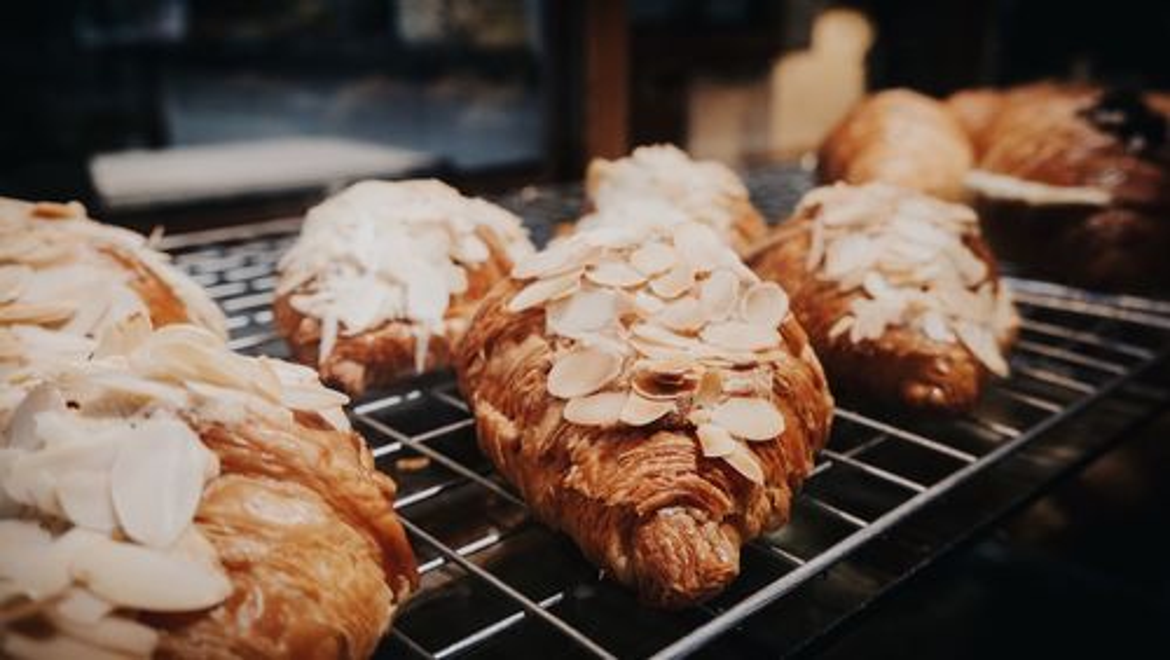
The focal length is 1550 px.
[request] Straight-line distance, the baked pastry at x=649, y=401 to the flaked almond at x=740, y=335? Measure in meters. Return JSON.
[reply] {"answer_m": 0.032}
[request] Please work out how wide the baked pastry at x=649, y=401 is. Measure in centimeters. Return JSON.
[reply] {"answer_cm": 7.3}
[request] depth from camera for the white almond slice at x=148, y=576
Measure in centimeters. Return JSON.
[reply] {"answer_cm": 25.2}
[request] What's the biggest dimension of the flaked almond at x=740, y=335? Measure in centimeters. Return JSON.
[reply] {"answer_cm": 1.6}
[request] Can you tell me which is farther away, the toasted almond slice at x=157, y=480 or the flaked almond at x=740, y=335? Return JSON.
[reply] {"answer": "flaked almond"}
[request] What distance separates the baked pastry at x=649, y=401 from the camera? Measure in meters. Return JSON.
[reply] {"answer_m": 0.309}
